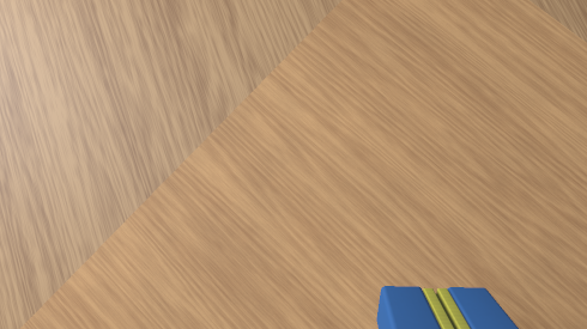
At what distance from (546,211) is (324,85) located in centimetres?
12.6

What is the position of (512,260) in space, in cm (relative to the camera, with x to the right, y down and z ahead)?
(10.5, 4.6, 20.2)

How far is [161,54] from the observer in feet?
0.76

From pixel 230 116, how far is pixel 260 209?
53mm

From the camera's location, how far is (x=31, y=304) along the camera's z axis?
210 millimetres

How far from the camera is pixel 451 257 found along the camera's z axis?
20.4 cm

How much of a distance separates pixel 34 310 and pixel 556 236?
0.27 meters

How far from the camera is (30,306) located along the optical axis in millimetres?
210

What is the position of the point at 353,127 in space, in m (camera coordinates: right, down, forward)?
(0.031, -0.019, 0.218)

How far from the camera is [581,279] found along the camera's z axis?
19.9 centimetres

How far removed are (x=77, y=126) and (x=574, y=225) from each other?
0.26 metres

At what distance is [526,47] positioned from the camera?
22.0 centimetres

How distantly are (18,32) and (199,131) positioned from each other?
127 millimetres

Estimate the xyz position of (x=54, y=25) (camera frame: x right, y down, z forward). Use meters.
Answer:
(-0.140, -0.081, 0.238)

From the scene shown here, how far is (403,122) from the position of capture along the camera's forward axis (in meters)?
0.22

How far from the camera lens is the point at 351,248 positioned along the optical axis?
0.21 meters

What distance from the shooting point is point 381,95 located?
22.0 cm
